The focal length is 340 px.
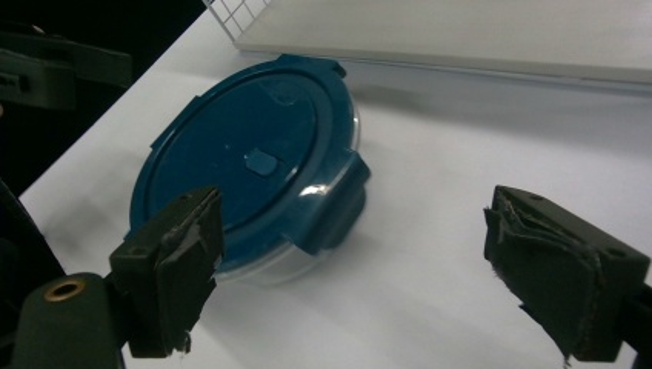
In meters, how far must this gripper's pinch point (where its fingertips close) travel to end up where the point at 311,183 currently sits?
0.044

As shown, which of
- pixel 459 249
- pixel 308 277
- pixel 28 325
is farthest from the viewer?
pixel 308 277

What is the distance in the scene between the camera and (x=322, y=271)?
0.671 ft

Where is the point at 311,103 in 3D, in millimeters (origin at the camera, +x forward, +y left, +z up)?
(181, 8, 43)

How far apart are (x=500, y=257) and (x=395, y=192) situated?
12.8 centimetres

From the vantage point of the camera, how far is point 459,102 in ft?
0.753

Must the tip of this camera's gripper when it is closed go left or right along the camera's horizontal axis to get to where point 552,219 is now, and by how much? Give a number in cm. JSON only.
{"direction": "right", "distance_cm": 4.0}

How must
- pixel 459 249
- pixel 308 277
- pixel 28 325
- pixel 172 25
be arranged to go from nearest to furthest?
1. pixel 28 325
2. pixel 459 249
3. pixel 308 277
4. pixel 172 25

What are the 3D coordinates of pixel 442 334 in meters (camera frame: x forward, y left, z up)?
(0.162, -0.057, -0.073)

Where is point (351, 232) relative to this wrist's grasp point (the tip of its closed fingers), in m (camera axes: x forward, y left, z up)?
(0.098, -0.007, -0.024)

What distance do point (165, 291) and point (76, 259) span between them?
1.056ft

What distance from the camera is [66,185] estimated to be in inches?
15.45

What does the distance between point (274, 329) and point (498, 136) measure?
0.179 m

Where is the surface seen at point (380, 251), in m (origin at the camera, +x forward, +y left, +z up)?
(0.196, -0.032, -0.040)

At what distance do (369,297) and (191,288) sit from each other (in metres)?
0.129

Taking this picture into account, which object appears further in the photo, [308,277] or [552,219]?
[308,277]

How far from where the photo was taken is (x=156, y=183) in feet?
0.661

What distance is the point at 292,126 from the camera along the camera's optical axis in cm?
17.6

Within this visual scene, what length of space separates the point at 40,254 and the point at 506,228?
422mm

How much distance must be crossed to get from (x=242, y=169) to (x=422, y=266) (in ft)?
0.361

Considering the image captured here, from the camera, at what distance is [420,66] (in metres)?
0.259

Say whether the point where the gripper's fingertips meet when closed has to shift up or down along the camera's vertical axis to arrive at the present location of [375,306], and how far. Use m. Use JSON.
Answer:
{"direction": "down", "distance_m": 0.060}

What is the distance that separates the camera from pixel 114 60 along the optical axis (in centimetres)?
24.0

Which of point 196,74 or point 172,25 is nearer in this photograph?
point 196,74

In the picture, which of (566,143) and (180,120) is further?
(180,120)

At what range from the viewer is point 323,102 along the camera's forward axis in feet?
0.590

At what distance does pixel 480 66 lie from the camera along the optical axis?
227 millimetres
